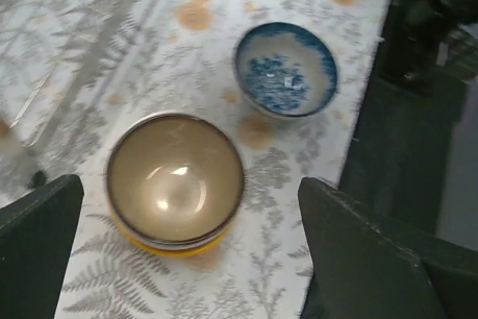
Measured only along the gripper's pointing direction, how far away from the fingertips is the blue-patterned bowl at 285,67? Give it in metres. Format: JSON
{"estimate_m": 0.297}
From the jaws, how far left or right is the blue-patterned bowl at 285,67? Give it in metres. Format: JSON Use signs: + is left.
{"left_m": -0.111}
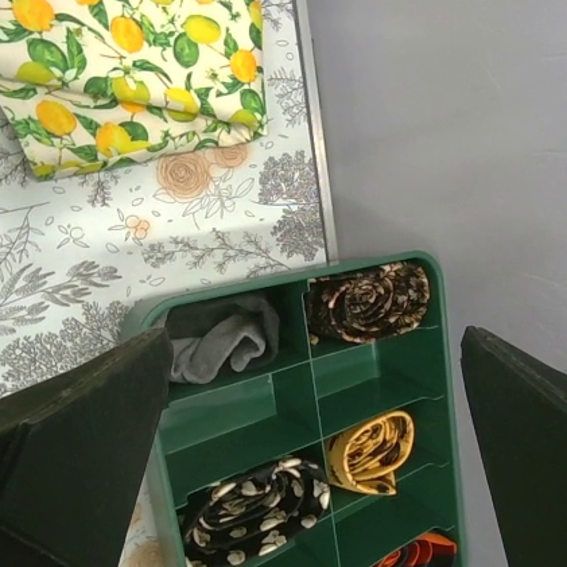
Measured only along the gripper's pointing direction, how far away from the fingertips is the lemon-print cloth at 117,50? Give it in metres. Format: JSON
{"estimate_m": 0.234}
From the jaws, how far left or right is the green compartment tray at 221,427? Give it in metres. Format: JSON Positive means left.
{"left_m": 0.074}
